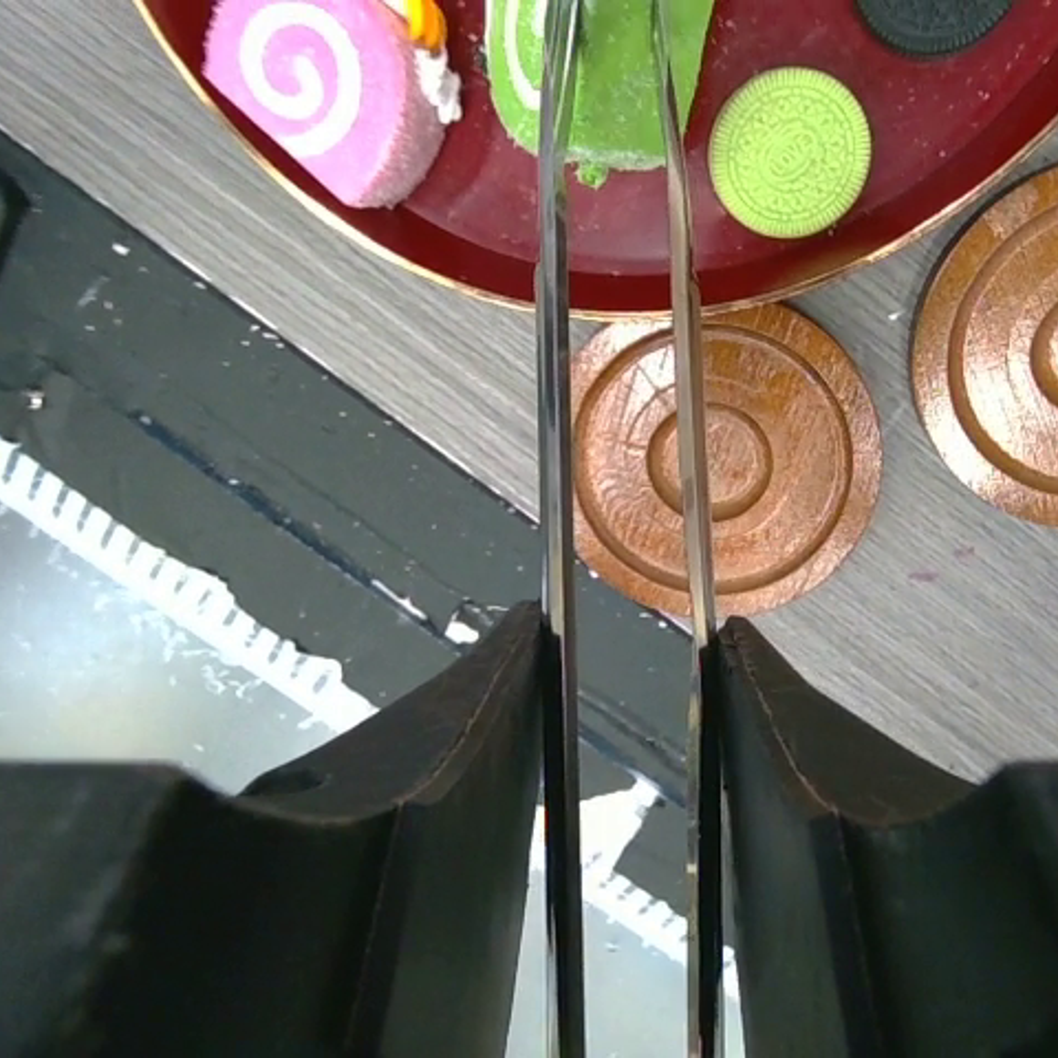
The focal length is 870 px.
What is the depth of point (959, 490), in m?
0.279
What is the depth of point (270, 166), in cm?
24.5
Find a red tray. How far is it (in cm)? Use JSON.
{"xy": [957, 120], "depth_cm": 23.8}
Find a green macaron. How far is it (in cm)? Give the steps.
Location: (790, 144)
Endpoints: (791, 69), (791, 236)
Apparent size = 236 − 69 = 167 px
Physical size ≈ 4.4 cm
Distance = focal length × physical size / apparent size = 870 × 4.4 / 167 = 22.9 cm
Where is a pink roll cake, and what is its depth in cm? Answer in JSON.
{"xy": [320, 71], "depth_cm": 22.4}
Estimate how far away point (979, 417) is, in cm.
26.1
